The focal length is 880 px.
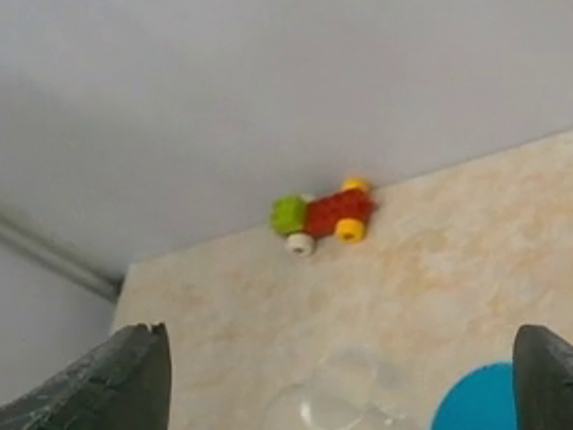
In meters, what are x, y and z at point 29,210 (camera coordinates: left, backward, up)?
(0.297, -1.045, 0.005)

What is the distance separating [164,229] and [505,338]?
46.9 cm

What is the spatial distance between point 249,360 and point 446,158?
0.28 meters

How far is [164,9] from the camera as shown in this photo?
0.73m

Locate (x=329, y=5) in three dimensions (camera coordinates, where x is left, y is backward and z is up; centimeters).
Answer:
(-3.6, -69.2, 16.6)

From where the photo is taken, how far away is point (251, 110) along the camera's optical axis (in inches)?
32.30

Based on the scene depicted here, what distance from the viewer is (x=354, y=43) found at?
72.4 cm

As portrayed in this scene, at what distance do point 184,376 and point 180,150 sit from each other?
24.1 centimetres

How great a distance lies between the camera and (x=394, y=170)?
33.91 inches

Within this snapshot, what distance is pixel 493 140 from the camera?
0.79 metres

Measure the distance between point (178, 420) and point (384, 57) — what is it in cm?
43.3

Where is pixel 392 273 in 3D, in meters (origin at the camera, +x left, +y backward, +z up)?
(-0.100, -0.812, -0.055)

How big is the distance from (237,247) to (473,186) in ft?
1.00

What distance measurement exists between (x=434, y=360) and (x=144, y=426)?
62.3cm

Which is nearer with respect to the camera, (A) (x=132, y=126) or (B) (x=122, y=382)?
(B) (x=122, y=382)

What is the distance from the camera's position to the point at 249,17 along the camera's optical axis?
0.72 meters

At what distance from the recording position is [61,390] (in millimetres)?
111

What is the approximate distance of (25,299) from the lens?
3.471 ft

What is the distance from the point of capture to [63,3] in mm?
742
